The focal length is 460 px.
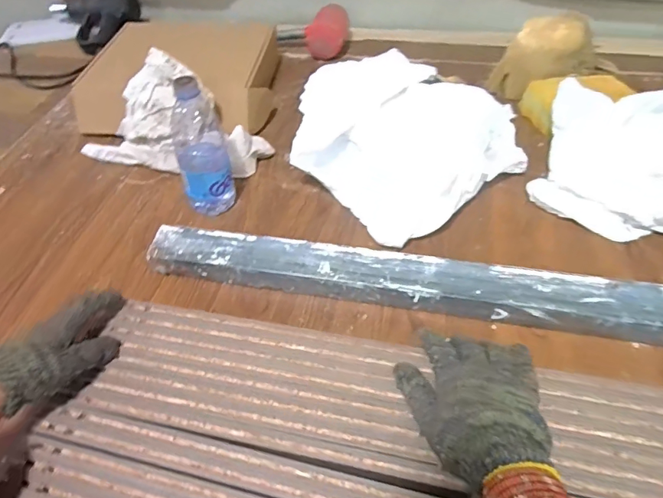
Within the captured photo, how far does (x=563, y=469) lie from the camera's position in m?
0.401

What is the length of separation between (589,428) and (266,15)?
1.172m

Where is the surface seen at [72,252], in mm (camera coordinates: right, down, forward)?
(-370, 5, 612)

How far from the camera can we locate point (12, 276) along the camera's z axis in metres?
0.577

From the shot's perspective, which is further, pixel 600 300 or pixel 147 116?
pixel 147 116

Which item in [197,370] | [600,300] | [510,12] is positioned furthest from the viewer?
[510,12]

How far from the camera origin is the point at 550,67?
0.844 meters

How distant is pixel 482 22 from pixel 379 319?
2.995 ft

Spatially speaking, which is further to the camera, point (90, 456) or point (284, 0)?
point (284, 0)

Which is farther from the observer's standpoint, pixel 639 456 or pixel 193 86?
pixel 193 86

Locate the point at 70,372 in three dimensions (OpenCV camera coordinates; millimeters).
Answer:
(-241, 114, 393)

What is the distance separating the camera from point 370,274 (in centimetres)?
54.9

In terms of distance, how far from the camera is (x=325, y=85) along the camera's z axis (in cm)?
68.3

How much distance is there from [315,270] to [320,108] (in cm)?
25.9

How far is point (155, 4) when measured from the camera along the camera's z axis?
3.798 feet

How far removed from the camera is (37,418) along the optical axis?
1.329ft

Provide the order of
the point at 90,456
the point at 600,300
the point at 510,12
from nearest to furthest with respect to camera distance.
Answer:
the point at 90,456, the point at 600,300, the point at 510,12

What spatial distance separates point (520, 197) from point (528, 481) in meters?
0.450

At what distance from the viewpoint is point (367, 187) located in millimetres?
674

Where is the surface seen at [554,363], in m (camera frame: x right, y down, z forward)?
(0.236, 0.124, 0.522)

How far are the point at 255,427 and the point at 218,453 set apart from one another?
0.039 m

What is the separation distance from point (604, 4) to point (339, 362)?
3.382ft

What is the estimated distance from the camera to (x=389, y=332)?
1.767ft
